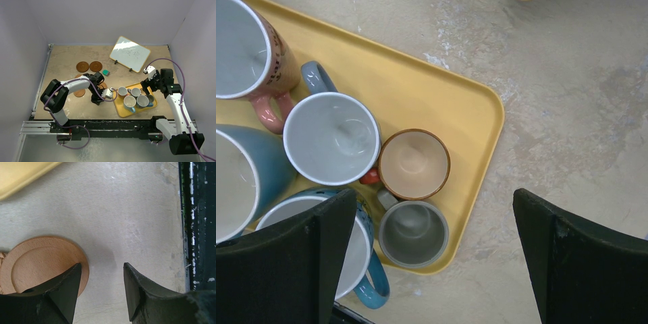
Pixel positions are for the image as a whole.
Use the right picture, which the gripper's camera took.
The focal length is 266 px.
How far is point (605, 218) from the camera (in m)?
0.335
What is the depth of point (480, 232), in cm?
31.7
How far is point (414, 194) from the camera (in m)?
0.245
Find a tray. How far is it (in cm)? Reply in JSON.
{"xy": [472, 101], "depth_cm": 29.0}
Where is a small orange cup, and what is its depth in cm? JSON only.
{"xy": [414, 164], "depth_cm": 28.5}
